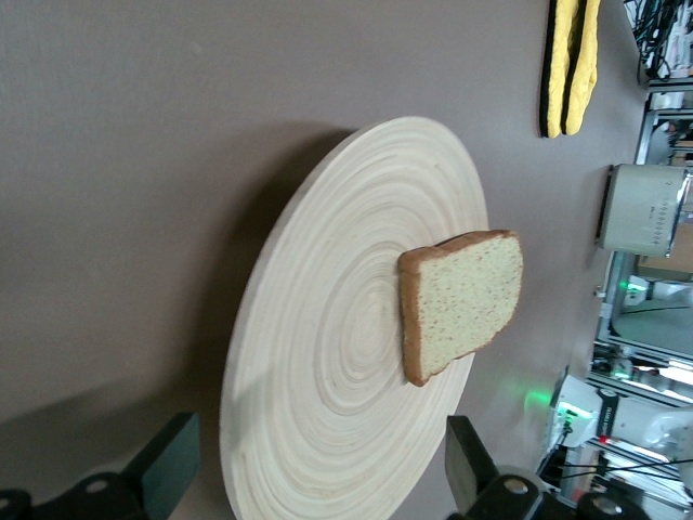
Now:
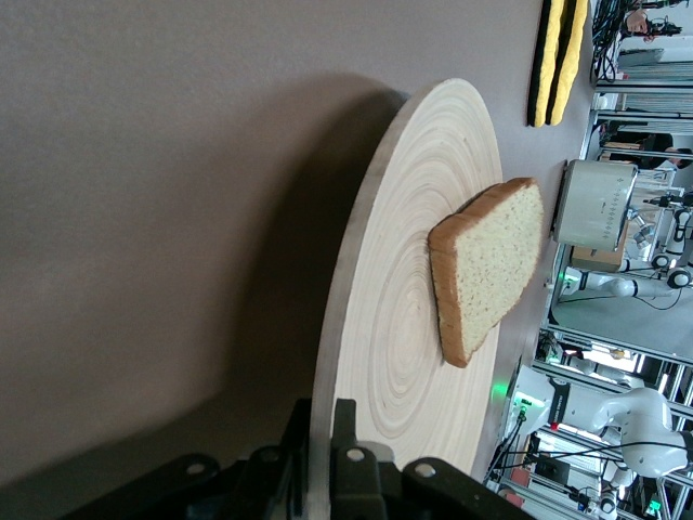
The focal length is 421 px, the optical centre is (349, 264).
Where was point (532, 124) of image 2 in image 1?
[546, 135]
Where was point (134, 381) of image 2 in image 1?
[152, 336]
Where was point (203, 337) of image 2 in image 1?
[201, 311]
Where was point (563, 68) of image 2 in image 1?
[574, 81]
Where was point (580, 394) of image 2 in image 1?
[632, 407]
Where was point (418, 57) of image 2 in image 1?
[389, 96]
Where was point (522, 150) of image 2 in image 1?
[537, 159]
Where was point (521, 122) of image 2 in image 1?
[532, 135]
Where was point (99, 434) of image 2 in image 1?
[129, 368]
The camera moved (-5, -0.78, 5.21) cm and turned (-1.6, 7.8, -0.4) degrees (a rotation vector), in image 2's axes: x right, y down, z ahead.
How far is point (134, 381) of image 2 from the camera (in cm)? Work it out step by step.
In image 1: (152, 336)
Lens distortion: small
Without the rotation = (152, 336) rotated by (1.6, -7.8, 0.4) degrees = (78, 327)
Shift in x = 78 - 134 = -56 px
Pixels from centre = 78 - 349 = -271 px
Depth = (focal length * move right - pixels from centre * move ahead) / shift = (421 * (-5) - (-271) * 5.21) / (-56) = (-2105 - (-1411.91)) / (-56) = -693.09 / (-56) = 12.4 cm
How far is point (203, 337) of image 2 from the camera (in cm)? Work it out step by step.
In image 1: (201, 311)
Lens distortion: small
Without the rotation = (201, 311) rotated by (1.6, -7.8, 0.4) degrees = (133, 300)
Shift in x = 133 - 203 = -70 px
Pixels from centre = 133 - 349 = -216 px
Depth = (focal length * move right - pixels from centre * move ahead) / shift = (421 * (-5) - (-216) * 5.21) / (-70) = (-2105 - (-1125.36)) / (-70) = -979.64 / (-70) = 14.0 cm
